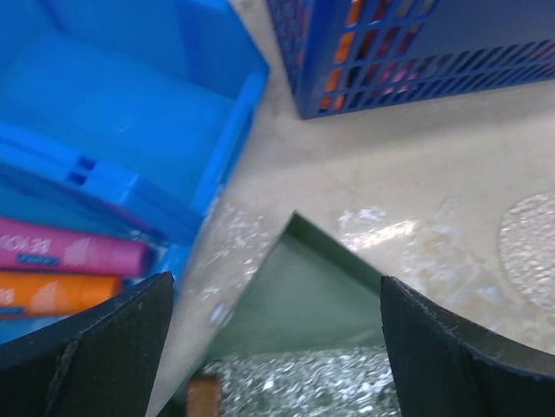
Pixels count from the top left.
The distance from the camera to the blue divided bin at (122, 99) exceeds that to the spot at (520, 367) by 30 centimetres.
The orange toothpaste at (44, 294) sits 28 centimetres from the camera.
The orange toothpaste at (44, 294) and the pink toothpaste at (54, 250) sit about 3 centimetres from each other.
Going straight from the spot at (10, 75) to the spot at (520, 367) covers 43 centimetres.
